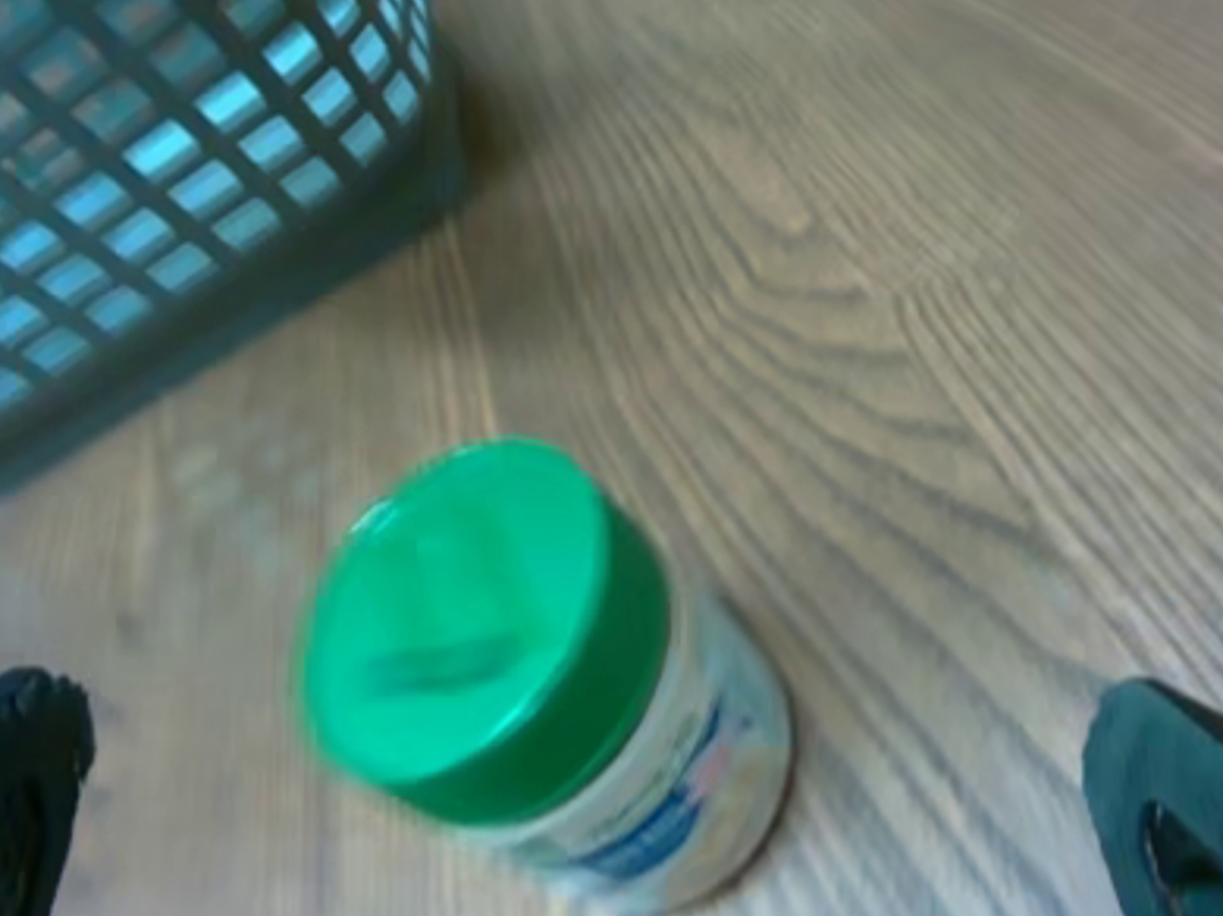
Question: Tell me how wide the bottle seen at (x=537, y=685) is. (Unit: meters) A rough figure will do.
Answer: 0.06 meters

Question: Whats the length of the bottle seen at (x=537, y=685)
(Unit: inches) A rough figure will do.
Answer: 4 inches

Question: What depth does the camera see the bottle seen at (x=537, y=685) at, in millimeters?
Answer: 159 millimeters

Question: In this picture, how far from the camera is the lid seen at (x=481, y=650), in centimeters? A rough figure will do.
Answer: 17 centimeters

